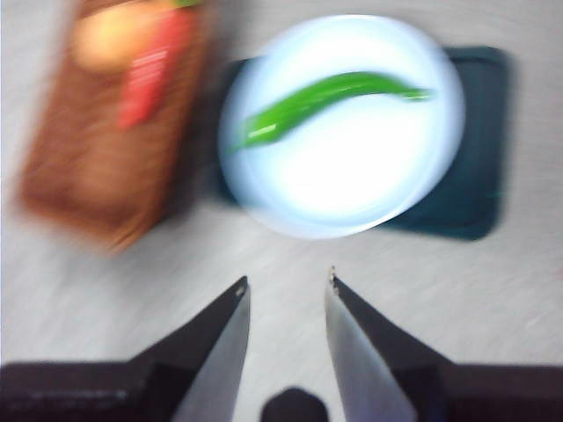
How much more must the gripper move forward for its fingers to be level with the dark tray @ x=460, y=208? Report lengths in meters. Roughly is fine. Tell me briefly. The approach depth from the fingertips to the dark tray @ x=460, y=208 is about 0.19 meters.
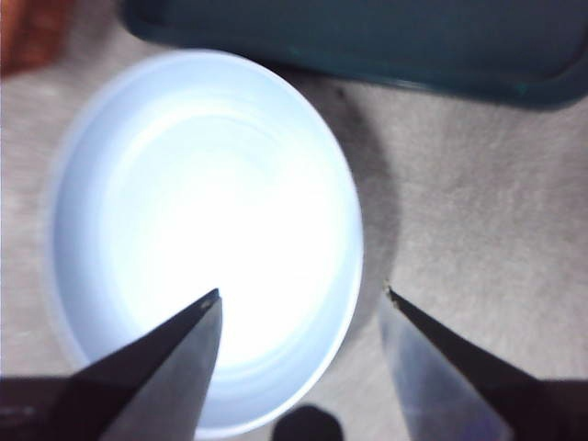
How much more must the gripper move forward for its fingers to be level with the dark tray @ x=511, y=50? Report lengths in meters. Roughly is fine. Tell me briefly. The approach depth from the fingertips to the dark tray @ x=511, y=50 is about 0.09 meters.
